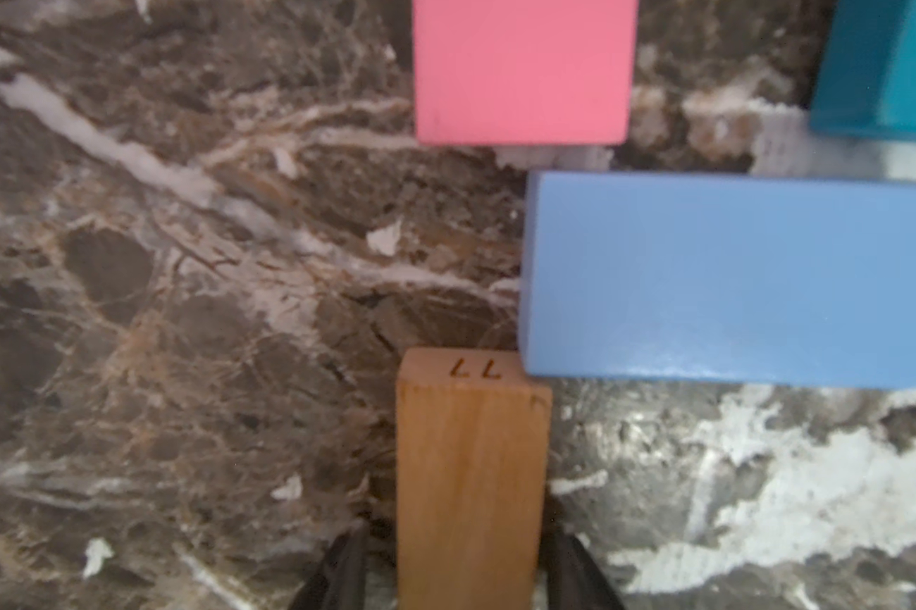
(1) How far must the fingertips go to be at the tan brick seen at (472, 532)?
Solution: 2 centimeters.
